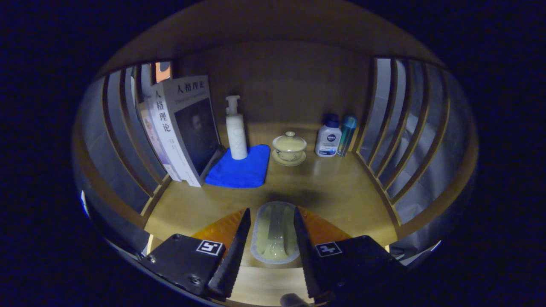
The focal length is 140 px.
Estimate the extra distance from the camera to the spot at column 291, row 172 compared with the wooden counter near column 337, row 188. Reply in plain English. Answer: That's about 52 millimeters.
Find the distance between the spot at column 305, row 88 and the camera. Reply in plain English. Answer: 289 millimeters, roughly.
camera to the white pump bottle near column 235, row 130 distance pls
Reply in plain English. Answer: It's roughly 316 millimeters from the lens.
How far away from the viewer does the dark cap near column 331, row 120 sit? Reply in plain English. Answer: That's 311 millimeters.
